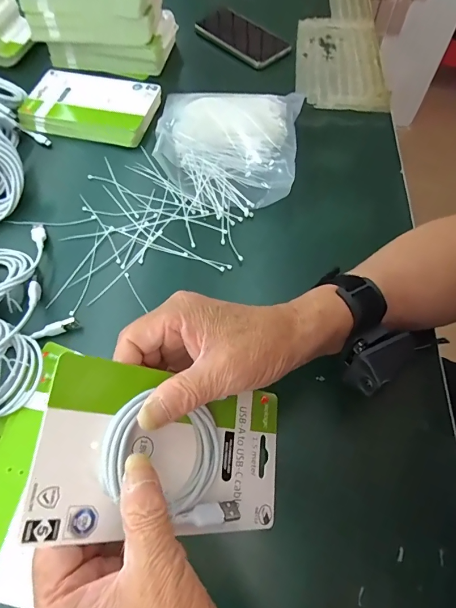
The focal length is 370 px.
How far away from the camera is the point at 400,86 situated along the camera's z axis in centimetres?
136.9

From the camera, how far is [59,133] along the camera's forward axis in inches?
19.67

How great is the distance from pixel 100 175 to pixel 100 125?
0.074m

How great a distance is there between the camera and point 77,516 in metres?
0.207

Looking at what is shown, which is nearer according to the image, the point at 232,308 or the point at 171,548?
the point at 171,548

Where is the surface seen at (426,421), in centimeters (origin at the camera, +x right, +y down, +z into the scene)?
(17.8, 10.5, 33.5)

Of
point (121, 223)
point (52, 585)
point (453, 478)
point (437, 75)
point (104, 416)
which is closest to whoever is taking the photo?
point (52, 585)

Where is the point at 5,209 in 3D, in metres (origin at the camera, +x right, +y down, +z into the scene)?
(-0.260, -0.110, 0.437)

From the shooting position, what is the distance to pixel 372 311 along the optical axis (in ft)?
0.974

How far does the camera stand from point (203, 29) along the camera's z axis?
585mm

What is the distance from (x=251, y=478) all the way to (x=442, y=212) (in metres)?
1.971

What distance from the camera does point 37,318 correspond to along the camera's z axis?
389 mm

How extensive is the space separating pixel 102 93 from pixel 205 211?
0.786 ft

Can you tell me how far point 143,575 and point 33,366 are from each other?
0.767 ft

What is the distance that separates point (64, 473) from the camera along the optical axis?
20.8 centimetres

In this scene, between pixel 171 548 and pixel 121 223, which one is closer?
pixel 171 548

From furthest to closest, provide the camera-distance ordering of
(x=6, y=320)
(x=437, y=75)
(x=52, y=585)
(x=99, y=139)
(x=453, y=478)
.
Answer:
(x=437, y=75)
(x=99, y=139)
(x=6, y=320)
(x=453, y=478)
(x=52, y=585)

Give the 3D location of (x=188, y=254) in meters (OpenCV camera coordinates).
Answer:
(-0.044, -0.055, 0.417)

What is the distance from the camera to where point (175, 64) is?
0.581 m

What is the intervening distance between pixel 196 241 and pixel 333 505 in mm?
299

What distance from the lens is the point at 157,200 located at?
17.80 inches

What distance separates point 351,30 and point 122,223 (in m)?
0.470

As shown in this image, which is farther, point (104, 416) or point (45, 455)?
point (104, 416)
